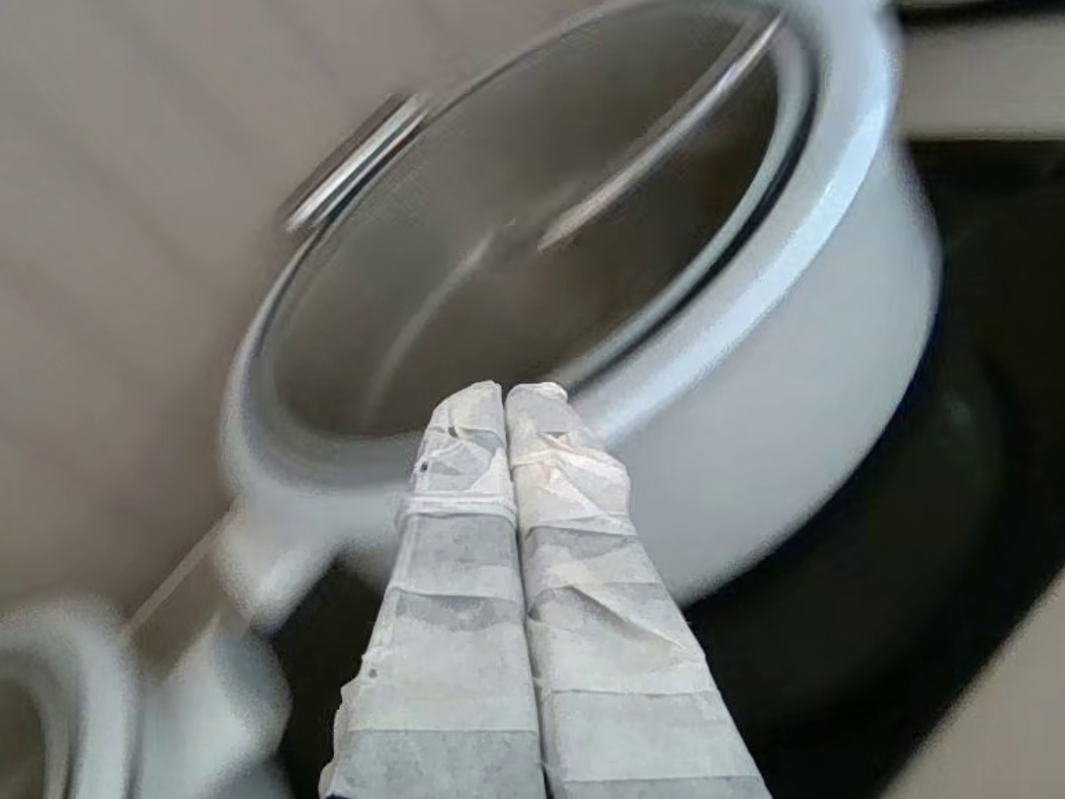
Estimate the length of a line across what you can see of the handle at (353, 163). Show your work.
Actual span ≈ 12.9 cm
Edges: (286, 231), (421, 96)
Span in pixels = √((421 − 286)² + (231 − 96)²) = 191 px
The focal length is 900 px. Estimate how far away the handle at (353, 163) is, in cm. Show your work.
Depth = focal length × actual span / span in pixels = 900 × 12.9 / 191 = 60.8 cm
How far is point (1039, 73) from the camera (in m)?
0.420
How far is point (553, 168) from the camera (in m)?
0.517
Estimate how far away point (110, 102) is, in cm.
51.1
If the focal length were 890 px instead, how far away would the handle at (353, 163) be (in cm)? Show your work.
Depth = focal length × actual span / span in pixels = 890 × 12.9 / 191 = 60.1 cm
